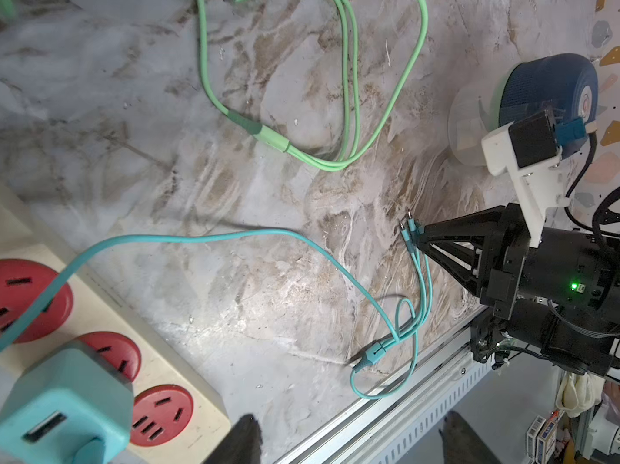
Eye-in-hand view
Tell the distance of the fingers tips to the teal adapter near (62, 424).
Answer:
Around 11 centimetres, I'd say.
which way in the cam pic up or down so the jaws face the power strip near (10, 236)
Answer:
Move the hand up.
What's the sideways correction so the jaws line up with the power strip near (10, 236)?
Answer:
Something like 15 centimetres left.
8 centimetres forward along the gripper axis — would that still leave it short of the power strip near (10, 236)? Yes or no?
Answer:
no
